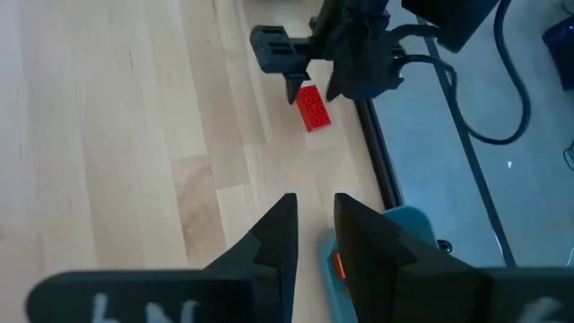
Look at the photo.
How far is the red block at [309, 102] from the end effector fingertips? I estimate 13.2 inches.
